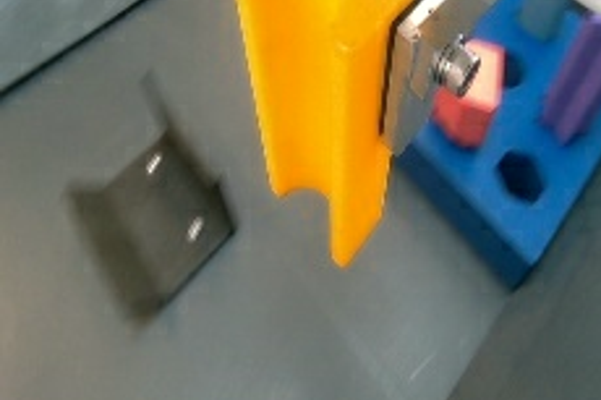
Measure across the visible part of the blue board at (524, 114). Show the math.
True span ≈ 21.6 cm
Opposite edges: (458, 223), (576, 31)
Span in pixels = √((576 − 458)² + (223 − 31)²) = 225 px
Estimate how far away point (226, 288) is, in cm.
37.0
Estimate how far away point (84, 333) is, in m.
0.353
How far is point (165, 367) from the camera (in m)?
0.342
